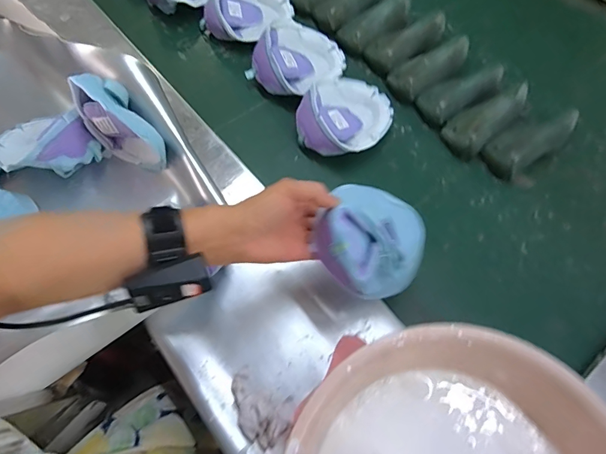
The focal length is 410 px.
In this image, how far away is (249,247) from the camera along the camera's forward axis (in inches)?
16.29

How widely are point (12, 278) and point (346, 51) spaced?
657 mm

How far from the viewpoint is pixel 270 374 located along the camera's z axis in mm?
491

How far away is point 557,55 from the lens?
0.777m

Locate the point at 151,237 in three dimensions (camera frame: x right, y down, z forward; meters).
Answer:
(-0.134, 0.009, 0.365)

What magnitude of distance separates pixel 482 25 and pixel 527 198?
1.297 ft

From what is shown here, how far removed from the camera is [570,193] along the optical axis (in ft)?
2.113

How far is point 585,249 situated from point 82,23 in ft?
3.178

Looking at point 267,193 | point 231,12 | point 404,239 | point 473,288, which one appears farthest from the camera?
point 231,12

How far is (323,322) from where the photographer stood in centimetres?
51.7

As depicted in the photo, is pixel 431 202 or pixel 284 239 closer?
pixel 284 239

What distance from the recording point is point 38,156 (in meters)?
0.553

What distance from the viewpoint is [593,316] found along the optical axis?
538mm

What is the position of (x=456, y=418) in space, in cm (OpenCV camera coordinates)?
(15.8, 19.8, 42.7)

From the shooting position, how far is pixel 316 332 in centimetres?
51.1

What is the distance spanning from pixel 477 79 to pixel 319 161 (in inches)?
11.38

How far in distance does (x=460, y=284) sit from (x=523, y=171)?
0.234 metres

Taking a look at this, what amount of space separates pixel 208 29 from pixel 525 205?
0.649 m

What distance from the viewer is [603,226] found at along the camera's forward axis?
0.614m

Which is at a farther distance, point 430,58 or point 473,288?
point 430,58

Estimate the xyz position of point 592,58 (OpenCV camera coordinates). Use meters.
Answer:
(0.539, -0.313, 0.771)

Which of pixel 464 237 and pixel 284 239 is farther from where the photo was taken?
pixel 464 237

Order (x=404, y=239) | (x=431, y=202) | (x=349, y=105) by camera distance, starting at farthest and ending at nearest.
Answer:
(x=349, y=105) → (x=431, y=202) → (x=404, y=239)
